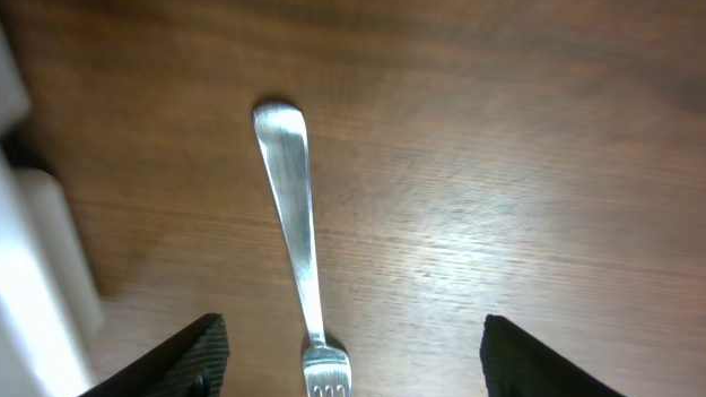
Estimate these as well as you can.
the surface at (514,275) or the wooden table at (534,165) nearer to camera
In the comparison between the surface at (514,275) and the wooden table at (534,165), the closer to the camera is the wooden table at (534,165).
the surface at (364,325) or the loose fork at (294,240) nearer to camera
In the comparison between the surface at (364,325) and the loose fork at (294,240), the closer to the camera is the loose fork at (294,240).
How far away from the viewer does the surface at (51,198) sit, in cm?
The surface at (51,198) lies at roughly 14.5 cm from the camera.
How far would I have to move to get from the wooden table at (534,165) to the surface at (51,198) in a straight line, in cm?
A string stretched from the wooden table at (534,165) to the surface at (51,198) would measure 19.4 cm.
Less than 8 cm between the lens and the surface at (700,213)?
nope
